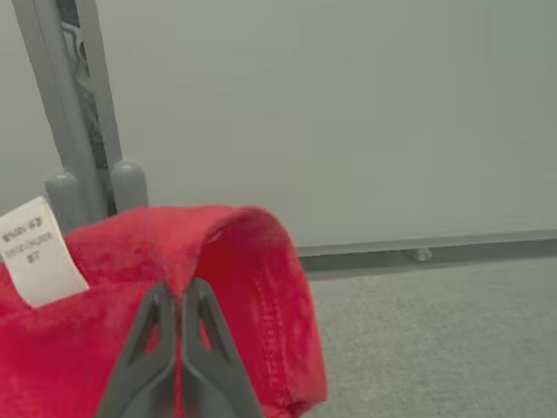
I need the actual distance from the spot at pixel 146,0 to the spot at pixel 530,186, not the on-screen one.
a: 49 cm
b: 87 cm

a: 49 cm

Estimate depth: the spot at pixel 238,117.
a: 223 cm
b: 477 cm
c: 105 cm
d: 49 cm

d: 49 cm

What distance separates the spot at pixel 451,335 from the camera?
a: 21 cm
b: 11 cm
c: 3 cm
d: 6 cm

a: 21 cm

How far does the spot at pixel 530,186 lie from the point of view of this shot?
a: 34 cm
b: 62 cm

b: 62 cm

